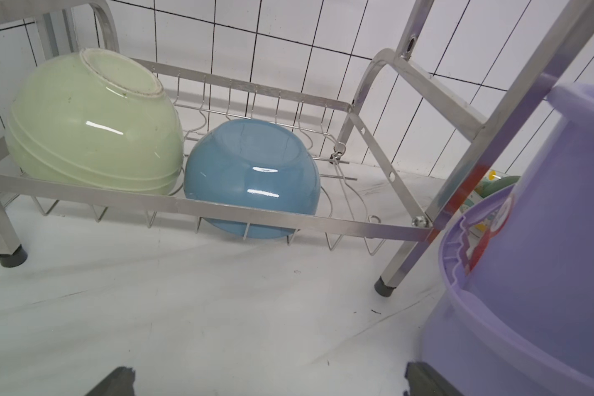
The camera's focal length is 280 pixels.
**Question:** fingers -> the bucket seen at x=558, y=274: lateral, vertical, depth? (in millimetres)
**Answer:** 127 mm right, 15 mm up and 33 mm forward

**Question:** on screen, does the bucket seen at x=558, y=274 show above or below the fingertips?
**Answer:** above

